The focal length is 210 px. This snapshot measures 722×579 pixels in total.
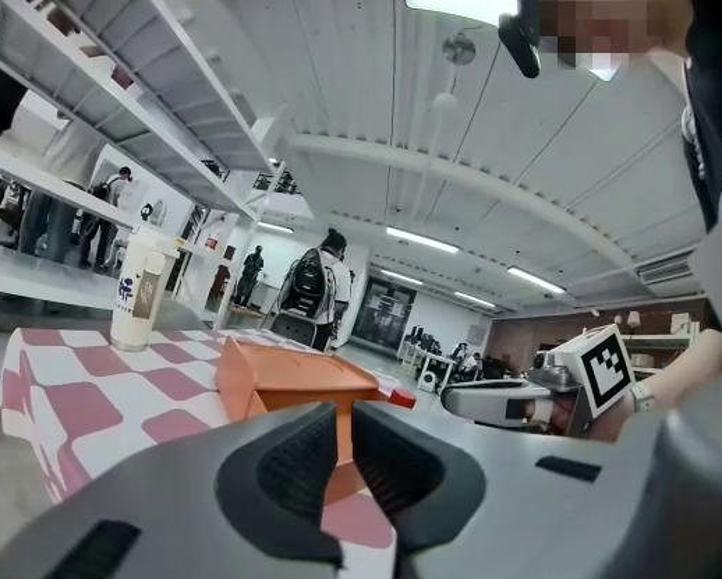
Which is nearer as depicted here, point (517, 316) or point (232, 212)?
point (232, 212)

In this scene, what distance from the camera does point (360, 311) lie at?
16.800 feet

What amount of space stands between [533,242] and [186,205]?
5695 millimetres

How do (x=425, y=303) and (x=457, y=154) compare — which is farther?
(x=425, y=303)

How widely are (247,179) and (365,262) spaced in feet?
10.785

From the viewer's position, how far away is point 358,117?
75.09 inches

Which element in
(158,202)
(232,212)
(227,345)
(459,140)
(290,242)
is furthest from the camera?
(290,242)

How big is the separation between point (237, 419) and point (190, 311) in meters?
0.568

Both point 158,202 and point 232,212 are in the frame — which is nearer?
point 232,212

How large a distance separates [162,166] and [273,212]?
12.189ft

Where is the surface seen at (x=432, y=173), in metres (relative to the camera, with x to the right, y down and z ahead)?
(0.811, -1.286, 2.162)

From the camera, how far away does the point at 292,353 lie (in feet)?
1.211

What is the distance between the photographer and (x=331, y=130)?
216.7 cm

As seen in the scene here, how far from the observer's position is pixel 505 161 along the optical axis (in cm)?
182.2

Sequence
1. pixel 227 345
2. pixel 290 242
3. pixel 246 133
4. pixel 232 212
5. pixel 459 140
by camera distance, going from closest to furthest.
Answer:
1. pixel 227 345
2. pixel 246 133
3. pixel 232 212
4. pixel 459 140
5. pixel 290 242

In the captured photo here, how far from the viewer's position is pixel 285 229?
4.756 metres

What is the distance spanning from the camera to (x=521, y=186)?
203.0 cm

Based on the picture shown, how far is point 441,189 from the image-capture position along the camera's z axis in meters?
2.648

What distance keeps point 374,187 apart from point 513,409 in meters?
3.366

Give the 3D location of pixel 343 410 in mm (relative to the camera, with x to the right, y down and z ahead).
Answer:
(-27, 204, 322)

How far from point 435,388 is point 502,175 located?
3994 mm

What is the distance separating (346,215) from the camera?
4.203 metres

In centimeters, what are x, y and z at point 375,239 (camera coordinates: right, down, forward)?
(33.0, -110.9, 460.6)
